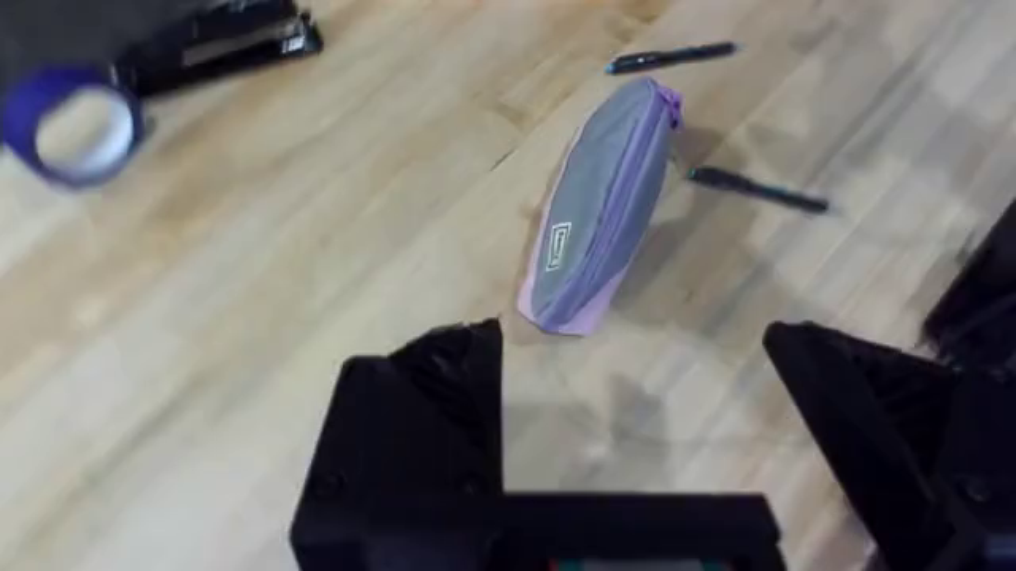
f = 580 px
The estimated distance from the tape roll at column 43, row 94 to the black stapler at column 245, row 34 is 16.3 centimetres.
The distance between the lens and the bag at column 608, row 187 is 43.4 centimetres.
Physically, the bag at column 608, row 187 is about 21.8 centimetres in length.
